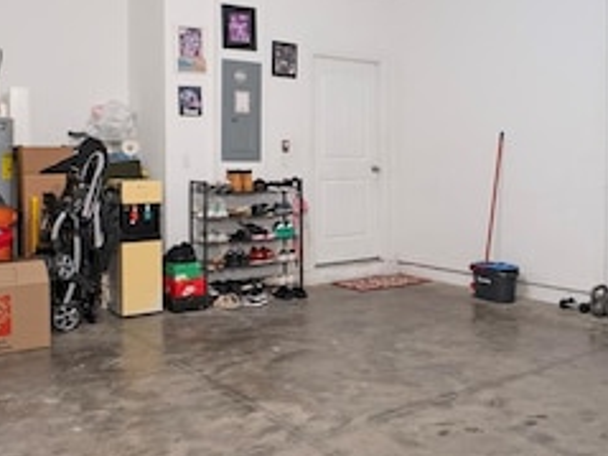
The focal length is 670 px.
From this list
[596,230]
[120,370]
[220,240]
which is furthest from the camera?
[220,240]

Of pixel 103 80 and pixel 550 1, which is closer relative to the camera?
pixel 550 1

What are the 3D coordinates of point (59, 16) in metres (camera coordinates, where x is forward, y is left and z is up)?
(6.32, 2.24, 2.00)

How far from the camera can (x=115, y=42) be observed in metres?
6.59

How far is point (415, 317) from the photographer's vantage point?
5.32 meters

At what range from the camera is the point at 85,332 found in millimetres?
5147

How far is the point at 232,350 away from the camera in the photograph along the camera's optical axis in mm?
4540

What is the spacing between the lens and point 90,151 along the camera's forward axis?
5438 millimetres

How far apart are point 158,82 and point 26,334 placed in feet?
8.08

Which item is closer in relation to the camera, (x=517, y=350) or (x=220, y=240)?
(x=517, y=350)

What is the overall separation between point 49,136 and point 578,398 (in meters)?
5.04

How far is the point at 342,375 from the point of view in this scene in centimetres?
393

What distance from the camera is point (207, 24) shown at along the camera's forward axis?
6055 mm

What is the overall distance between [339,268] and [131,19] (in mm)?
3259

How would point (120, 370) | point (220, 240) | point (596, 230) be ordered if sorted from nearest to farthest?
point (120, 370) → point (596, 230) → point (220, 240)

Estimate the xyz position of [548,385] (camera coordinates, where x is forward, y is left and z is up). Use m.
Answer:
(3.63, -1.35, -0.85)

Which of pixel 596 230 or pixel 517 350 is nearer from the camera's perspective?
pixel 517 350

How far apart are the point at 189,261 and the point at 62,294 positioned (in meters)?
1.01

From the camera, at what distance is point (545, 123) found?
18.4 ft

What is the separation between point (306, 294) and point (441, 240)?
4.93 ft

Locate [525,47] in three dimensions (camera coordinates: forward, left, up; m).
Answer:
(5.73, -2.02, 1.65)

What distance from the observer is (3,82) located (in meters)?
6.13

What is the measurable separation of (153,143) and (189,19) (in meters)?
1.17
